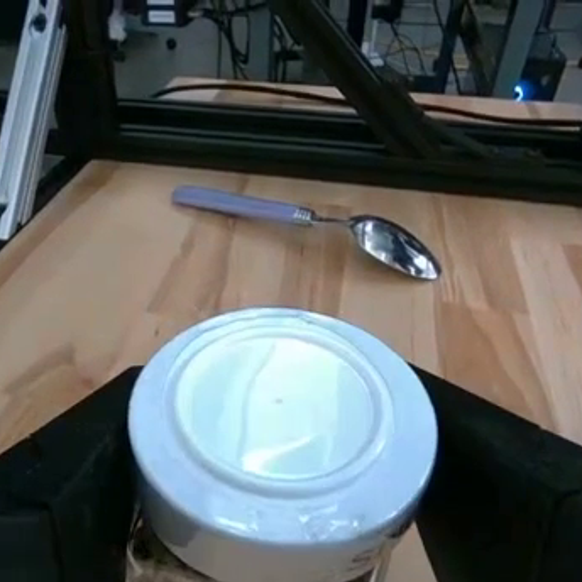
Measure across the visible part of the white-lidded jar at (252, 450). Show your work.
Real span ~ 4.1 cm
Edges: (134, 450), (435, 450)
Span in the image = 435 - 134 = 301 px
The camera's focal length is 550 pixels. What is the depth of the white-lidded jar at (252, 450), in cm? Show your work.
Depth = focal length * real span / span in the image = 550 * 4.1 / 301 = 7.5 cm
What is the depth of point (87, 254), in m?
0.300
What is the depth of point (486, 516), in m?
0.076
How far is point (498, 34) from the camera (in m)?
1.224
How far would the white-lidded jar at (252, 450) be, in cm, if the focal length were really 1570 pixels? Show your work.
Depth = focal length * real span / span in the image = 1570 * 4.1 / 301 = 21.4 cm
